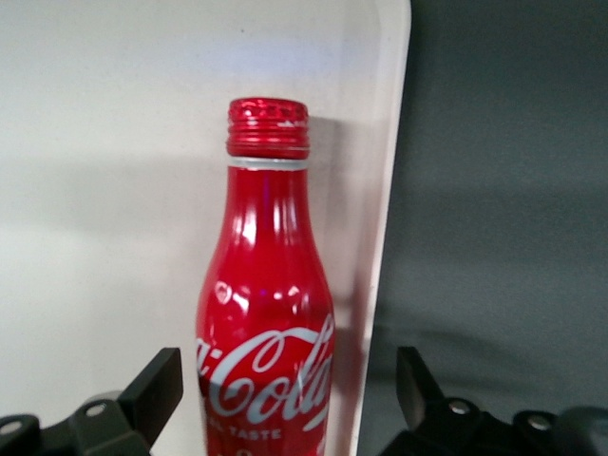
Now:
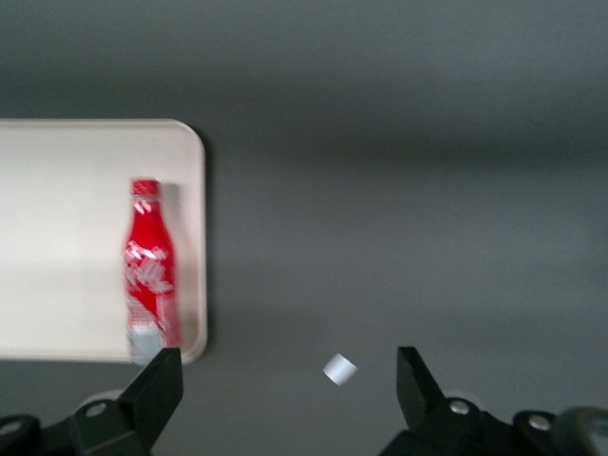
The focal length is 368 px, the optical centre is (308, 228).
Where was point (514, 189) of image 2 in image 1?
out of view
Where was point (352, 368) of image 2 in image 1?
out of view
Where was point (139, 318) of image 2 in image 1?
out of view
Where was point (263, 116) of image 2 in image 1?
out of view
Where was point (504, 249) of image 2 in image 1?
out of view
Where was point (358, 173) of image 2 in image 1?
out of view
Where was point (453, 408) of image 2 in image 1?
on the gripper
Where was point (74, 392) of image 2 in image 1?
out of view
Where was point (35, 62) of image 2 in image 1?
out of view
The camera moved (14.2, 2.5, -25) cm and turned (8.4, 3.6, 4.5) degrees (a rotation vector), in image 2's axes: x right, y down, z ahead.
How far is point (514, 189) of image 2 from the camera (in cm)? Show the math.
Same point in image 1: out of view, so can't triangulate
Depth by eye: about 40.3 cm
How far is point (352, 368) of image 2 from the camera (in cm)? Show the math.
Same point in image 1: out of view, so can't triangulate
Depth by eye: about 41.5 cm
